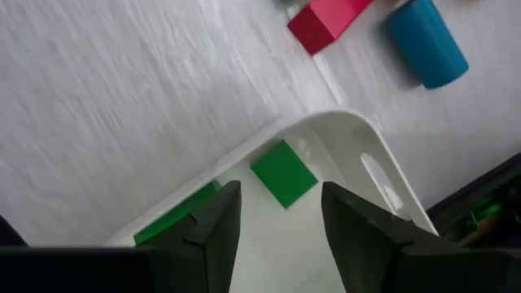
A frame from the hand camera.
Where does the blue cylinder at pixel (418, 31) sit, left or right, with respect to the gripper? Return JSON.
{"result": "right"}
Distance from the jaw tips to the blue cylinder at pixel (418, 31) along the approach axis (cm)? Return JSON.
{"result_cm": 9.7}
